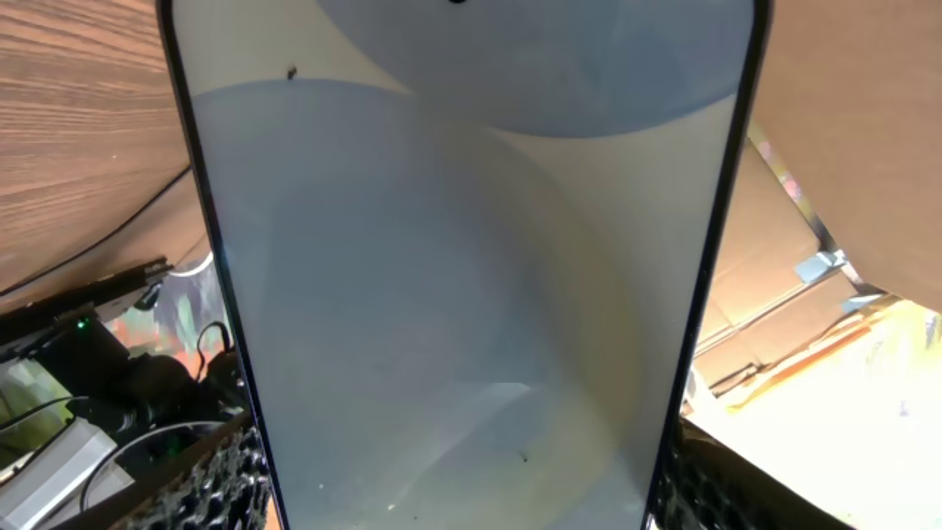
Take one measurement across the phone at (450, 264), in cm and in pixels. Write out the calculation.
Actual span ≈ 7.2 cm
Opposite edges: (217, 264), (711, 264)
Span in pixels = 711 − 217 = 494 px
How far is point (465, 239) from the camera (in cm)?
6.8
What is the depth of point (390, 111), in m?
0.061
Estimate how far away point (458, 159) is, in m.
0.063
